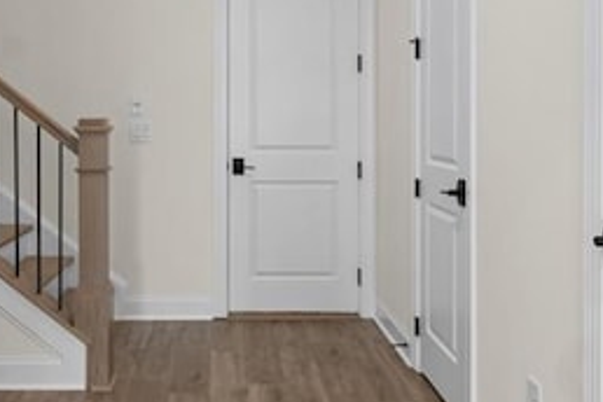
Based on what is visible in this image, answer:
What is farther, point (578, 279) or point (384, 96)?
point (384, 96)

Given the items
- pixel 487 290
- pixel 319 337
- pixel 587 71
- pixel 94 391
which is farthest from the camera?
pixel 319 337

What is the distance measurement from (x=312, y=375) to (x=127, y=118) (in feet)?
6.45

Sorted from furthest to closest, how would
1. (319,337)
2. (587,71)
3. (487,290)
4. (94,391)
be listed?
(319,337) > (94,391) > (487,290) > (587,71)

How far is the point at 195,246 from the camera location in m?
5.25

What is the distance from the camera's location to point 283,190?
5.30 metres

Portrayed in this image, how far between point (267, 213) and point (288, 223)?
14cm

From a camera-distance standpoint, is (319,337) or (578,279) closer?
(578,279)

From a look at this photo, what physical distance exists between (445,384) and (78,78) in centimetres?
280

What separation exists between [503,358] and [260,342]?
81.6 inches

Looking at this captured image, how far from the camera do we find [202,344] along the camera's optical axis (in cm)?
468

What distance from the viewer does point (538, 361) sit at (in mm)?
2591

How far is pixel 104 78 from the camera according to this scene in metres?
5.11

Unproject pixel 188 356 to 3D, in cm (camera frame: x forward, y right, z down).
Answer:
(444, -58, 78)

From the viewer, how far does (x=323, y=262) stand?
5369 millimetres

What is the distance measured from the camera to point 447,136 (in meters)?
3.62

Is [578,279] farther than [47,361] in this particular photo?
No

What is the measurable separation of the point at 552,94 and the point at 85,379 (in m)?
2.41

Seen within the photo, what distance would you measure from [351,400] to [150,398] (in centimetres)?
85

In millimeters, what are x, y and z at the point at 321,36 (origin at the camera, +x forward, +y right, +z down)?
(5249, 115, -1000)

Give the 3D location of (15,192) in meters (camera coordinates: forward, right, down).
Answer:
(4.63, -1.56, -0.04)

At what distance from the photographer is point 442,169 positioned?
12.1ft

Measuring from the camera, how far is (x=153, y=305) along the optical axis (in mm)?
5229
